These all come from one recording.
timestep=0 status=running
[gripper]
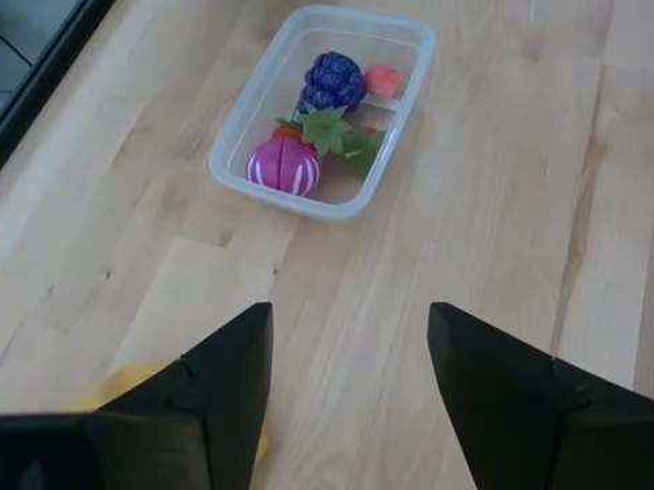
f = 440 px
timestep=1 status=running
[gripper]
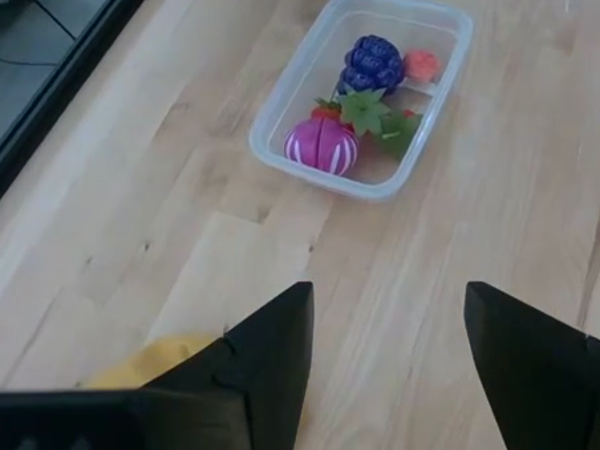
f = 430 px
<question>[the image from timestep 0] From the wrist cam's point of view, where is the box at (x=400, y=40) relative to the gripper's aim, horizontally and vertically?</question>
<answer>Right by 2.2 inches, then up by 3.6 inches</answer>
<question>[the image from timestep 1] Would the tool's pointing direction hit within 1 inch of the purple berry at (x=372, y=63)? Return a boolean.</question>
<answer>False</answer>
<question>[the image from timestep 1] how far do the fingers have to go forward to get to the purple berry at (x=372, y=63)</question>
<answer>9.9 inches</answer>
